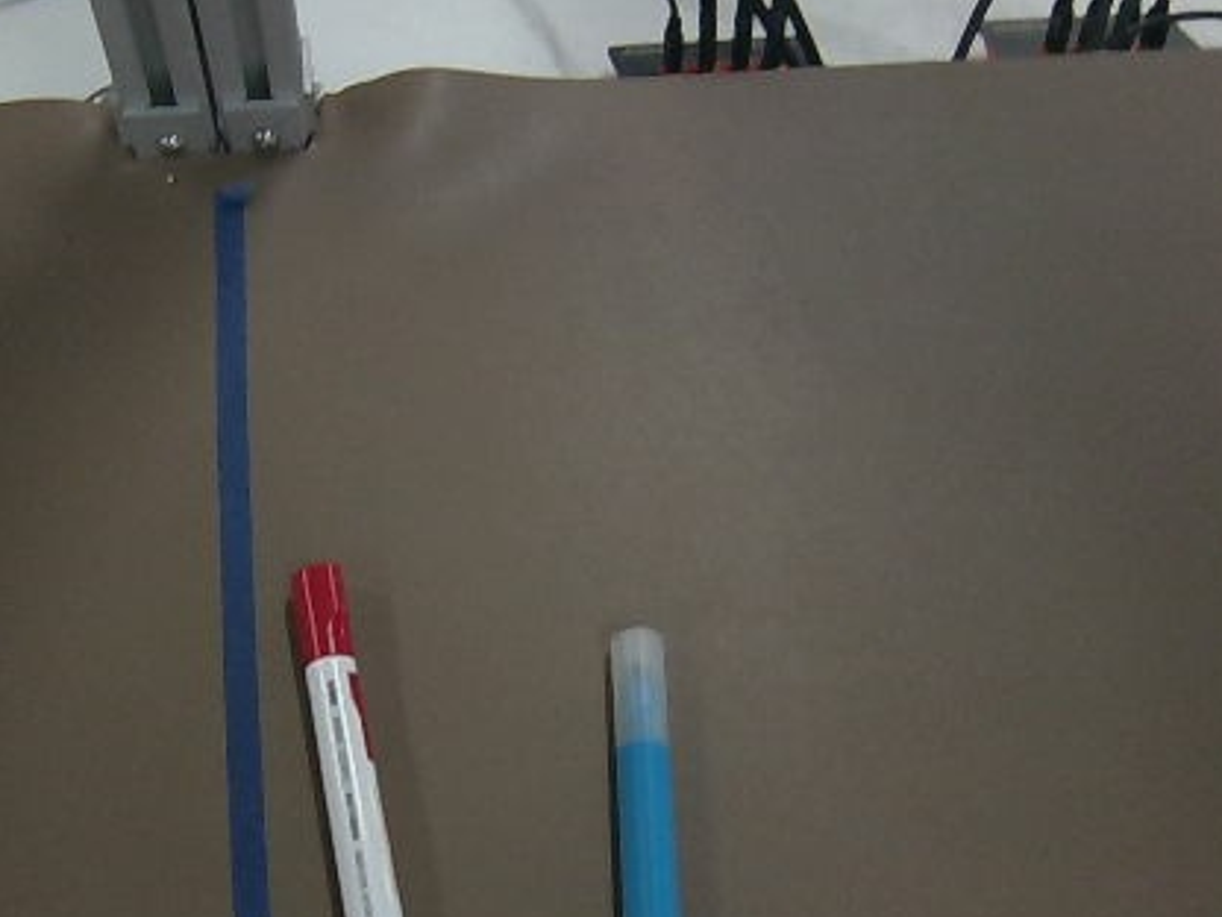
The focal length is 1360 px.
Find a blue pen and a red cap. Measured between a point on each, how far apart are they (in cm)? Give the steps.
Blue pen: at (641, 709), depth ~ 39.3 cm
Red cap: at (321, 606), depth ~ 40.5 cm
Difference in the image plane ~ 9.8 cm
Depth difference = 40.5 - 39.3 = 1.2 cm
Total distance = sqrt(difference in the image plane**2 + depth difference**2) = sqrt(9.8**2 + 1.2**2) = 9.9 cm
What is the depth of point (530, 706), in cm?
40.4
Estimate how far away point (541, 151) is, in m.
0.491
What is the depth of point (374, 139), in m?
0.491
